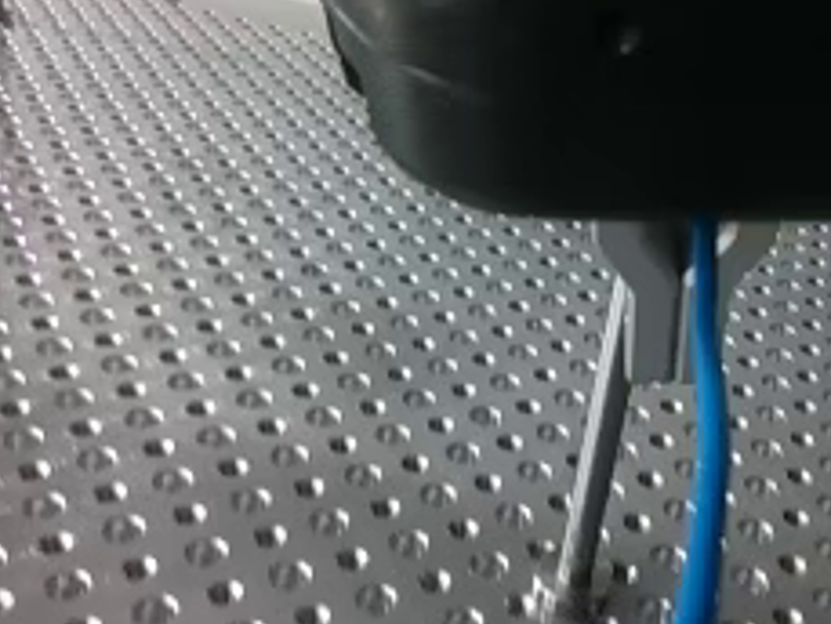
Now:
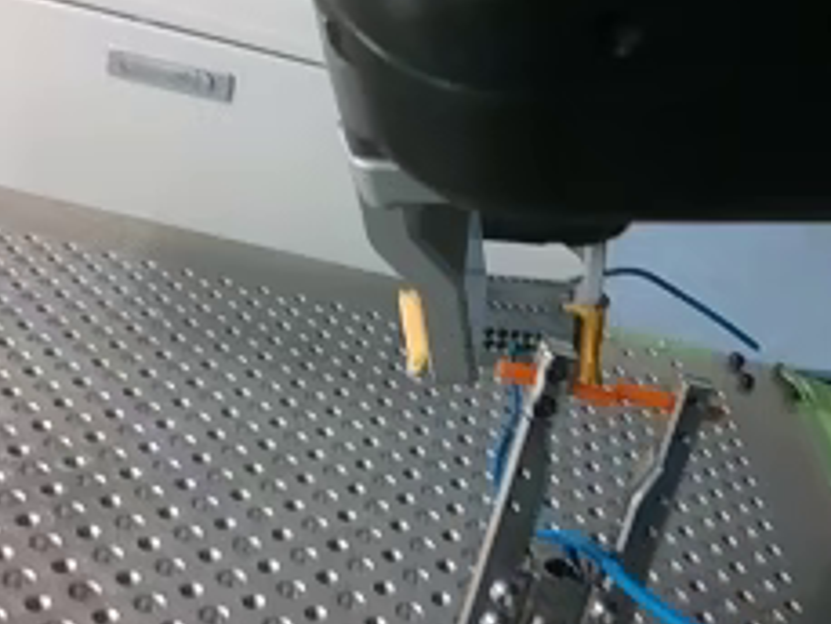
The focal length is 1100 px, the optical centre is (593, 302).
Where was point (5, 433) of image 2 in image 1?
[264, 163]
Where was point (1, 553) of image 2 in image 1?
[249, 240]
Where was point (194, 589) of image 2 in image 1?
[411, 279]
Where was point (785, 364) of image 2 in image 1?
out of view
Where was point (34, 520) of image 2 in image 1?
[279, 221]
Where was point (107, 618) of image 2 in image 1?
[331, 292]
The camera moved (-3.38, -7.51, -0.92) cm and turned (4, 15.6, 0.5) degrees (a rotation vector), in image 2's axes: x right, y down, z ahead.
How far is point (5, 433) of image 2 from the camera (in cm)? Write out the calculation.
In image 1: (264, 163)
Lens distortion: small
Corrected for the turn = (264, 163) rotated by (-4, -15.6, -0.5) degrees = (-98, 232)
Shift in y = 232 − 433 = -201 px
Pixels from centre = 232 − 302 = -70 px
Depth = (focal length × move down − pixels from centre × move ahead) ÷ shift = (1100 × (-7.51) − (-70) × (-0.92)) ÷ (-201) = (-8261 − 64.4) ÷ (-201) = -8325.4 ÷ (-201) = 41.4 cm
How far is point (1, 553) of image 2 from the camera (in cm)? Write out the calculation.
In image 1: (249, 240)
Lens distortion: small
Corrected for the turn = (249, 240) rotated by (-4, -15.6, -0.5) degrees = (-120, 319)
Shift in y = 319 − 553 = -234 px
Pixels from centre = 319 − 302 = 17 px
Depth = (focal length × move down − pixels from centre × move ahead) ÷ shift = (1100 × (-7.51) − 17 × (-0.92)) ÷ (-234) = (-8261 − (-15.64)) ÷ (-234) = -8245.36 ÷ (-234) = 35.2 cm
